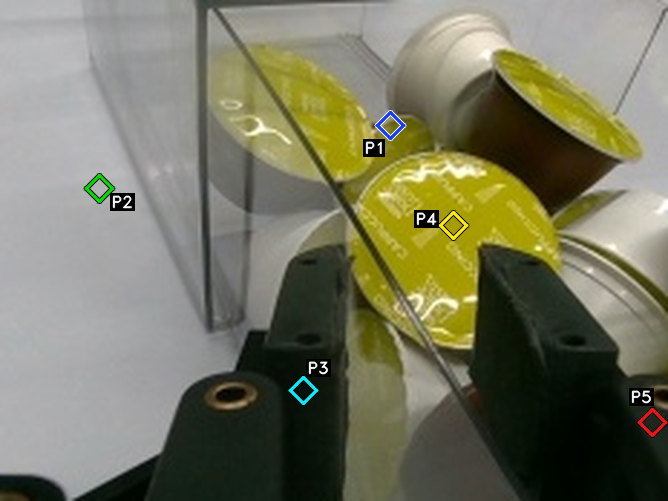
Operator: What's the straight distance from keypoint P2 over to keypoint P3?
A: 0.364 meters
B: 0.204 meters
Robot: B: 0.204 meters
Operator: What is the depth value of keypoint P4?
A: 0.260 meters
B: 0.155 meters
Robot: B: 0.155 meters
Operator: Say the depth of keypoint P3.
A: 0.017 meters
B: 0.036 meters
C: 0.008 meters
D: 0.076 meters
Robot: D: 0.076 meters
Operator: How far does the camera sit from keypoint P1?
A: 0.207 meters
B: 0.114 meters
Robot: A: 0.207 meters
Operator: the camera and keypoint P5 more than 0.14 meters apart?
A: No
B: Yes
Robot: A: No
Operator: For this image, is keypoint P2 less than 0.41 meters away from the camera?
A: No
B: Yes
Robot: B: Yes
